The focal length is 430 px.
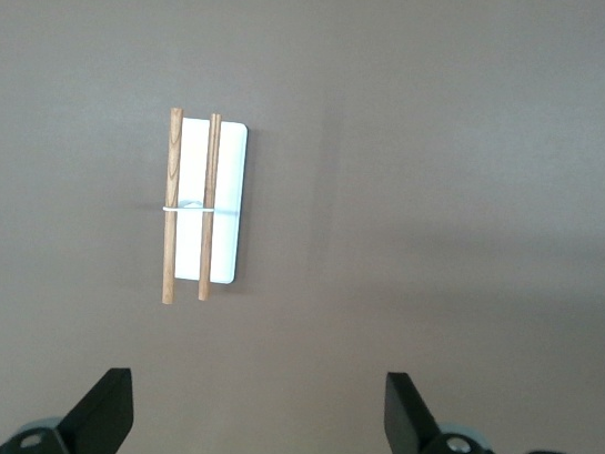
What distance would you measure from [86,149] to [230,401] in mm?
452

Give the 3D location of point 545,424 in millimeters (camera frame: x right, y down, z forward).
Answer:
(383, 311, 681)

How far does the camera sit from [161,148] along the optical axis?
63.3 centimetres

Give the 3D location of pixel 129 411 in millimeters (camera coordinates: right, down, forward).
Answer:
(-62, 66, 149)

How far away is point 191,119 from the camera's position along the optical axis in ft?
2.044

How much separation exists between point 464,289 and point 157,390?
509mm

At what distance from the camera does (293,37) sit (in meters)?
0.614

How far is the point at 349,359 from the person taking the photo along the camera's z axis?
67.1 centimetres

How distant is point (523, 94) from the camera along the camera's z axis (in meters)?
0.622

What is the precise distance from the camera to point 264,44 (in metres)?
0.615

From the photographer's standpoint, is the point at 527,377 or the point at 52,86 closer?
the point at 52,86

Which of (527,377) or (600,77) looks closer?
(600,77)

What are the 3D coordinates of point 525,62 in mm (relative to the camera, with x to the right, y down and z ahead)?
(314, -231, 617)

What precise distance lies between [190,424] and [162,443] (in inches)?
2.34

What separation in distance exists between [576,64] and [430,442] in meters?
0.675

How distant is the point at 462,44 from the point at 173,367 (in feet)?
2.128

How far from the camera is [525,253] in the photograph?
0.649 metres

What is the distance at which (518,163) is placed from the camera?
63.3 centimetres

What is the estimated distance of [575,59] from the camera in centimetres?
61.6

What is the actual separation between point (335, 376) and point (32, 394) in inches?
19.63
